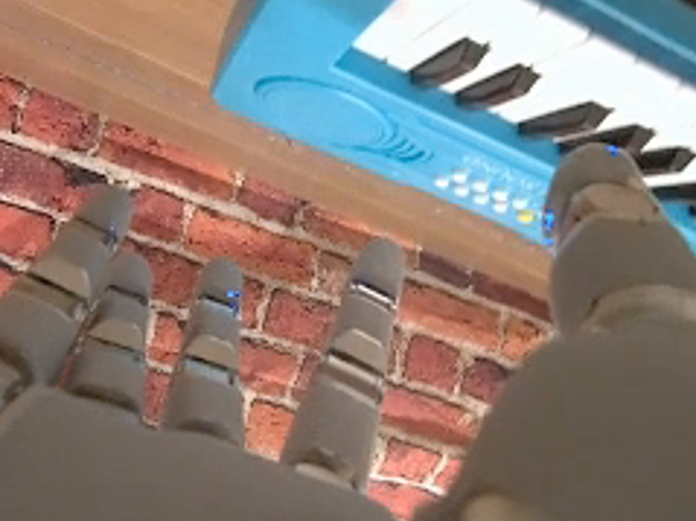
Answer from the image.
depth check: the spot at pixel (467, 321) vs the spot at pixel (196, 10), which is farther the spot at pixel (467, 321)
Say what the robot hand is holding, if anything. The robot hand isn't holding anything.
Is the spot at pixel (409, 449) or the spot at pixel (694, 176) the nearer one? the spot at pixel (694, 176)
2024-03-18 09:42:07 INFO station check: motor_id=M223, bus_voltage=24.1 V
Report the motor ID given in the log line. The motor ID in the log line is M223.
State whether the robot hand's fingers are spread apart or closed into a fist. spread apart
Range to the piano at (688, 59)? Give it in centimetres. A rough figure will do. 20 cm
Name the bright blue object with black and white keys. a toy keyboard piano
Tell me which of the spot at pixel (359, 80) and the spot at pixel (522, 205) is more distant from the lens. the spot at pixel (522, 205)
